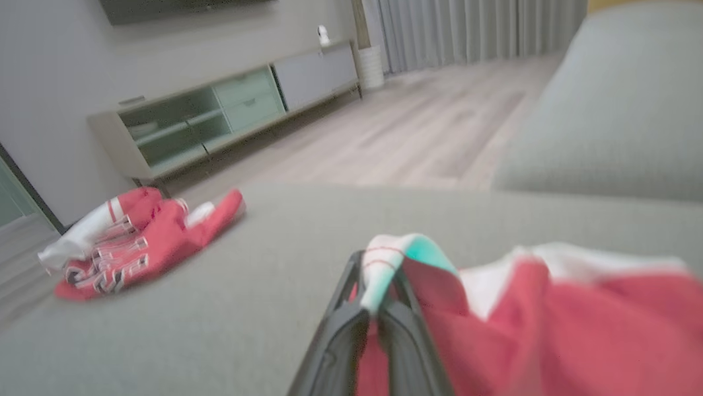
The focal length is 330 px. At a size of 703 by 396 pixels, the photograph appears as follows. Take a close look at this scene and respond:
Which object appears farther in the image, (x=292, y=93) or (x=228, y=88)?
(x=292, y=93)

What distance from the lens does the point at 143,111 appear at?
1849mm

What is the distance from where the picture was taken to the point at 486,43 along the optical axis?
3.277m

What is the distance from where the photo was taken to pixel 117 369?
24.8cm

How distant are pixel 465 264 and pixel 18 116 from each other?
2209mm

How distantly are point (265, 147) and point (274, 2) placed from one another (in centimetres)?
118.9

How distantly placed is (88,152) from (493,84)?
8.390 ft

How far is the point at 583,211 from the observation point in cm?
26.8

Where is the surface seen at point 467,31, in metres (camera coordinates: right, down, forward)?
(1.154, -1.645, 3.333)

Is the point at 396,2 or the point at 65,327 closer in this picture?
the point at 65,327

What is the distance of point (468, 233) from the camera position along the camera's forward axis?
0.276 meters

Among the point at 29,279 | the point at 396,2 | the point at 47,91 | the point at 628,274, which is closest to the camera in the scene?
the point at 628,274

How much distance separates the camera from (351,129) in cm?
218.6

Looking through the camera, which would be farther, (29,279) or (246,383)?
(29,279)

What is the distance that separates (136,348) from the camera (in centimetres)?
26.2

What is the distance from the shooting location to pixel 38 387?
262 millimetres

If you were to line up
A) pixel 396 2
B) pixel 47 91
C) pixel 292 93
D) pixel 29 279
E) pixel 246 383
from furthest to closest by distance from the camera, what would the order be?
pixel 396 2, pixel 292 93, pixel 47 91, pixel 29 279, pixel 246 383

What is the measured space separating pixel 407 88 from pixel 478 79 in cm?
61.4

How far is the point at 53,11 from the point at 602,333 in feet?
7.884

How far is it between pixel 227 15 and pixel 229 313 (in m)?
2.617

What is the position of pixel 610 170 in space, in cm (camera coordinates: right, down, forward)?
(33.6, -3.6, 40.3)

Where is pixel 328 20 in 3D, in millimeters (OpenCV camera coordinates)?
(-200, -1596, 3140)

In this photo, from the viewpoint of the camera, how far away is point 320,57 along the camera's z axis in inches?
103.71
